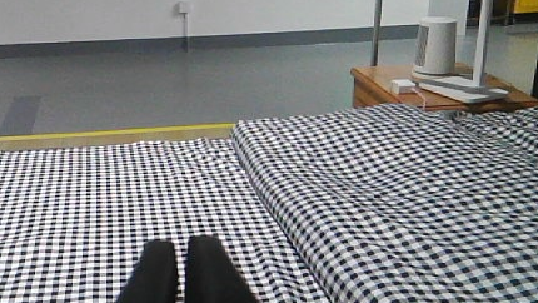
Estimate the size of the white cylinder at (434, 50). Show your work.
Real size ≈ 18.1 cm
Edge pixels: (433, 74), (436, 17)
Size in pixels = √((436 − 433)² + (74 − 17)²) = 57 px
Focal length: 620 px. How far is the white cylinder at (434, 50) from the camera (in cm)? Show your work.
Depth = focal length × real size ÷ size in pixels = 620 × 18.1 ÷ 57 = 196.9 cm
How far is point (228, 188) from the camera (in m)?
1.27
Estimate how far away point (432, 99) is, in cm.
178.9
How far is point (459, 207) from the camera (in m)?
1.00
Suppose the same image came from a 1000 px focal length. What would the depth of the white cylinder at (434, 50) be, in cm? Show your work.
Depth = focal length × real size ÷ size in pixels = 1000 × 18.1 ÷ 57 = 317.5 cm
